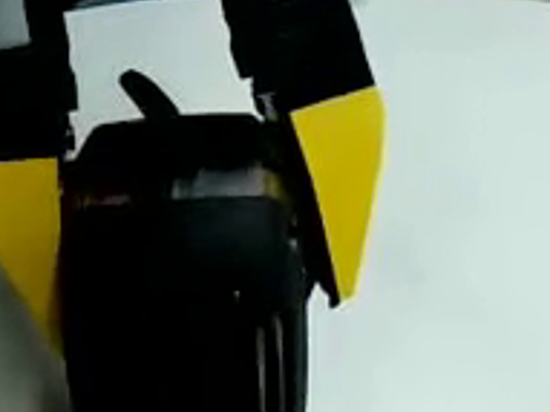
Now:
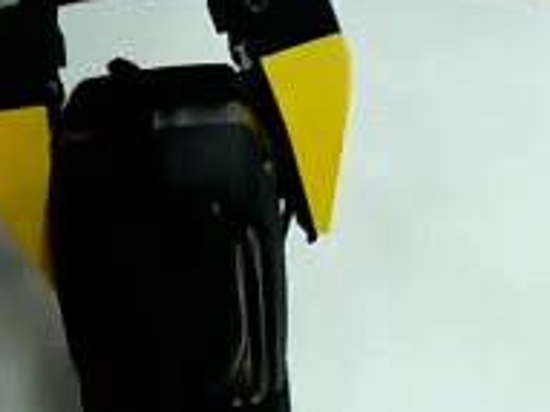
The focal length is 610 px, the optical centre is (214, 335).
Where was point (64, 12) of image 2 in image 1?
[74, 21]
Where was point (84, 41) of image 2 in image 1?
[97, 48]
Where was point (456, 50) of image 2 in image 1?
[473, 64]
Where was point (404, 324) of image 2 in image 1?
[414, 360]
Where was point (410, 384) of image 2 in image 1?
out of view
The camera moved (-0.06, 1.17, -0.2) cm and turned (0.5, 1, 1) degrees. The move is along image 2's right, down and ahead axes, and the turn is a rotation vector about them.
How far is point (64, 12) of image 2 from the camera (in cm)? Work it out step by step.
Same point in image 1: (74, 21)
Lens distortion: too large to triangulate
Estimated depth ~ 41.3 cm
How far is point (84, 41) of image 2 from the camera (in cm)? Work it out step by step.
Same point in image 1: (97, 48)
Lens distortion: too large to triangulate
Estimated depth ~ 36.1 cm
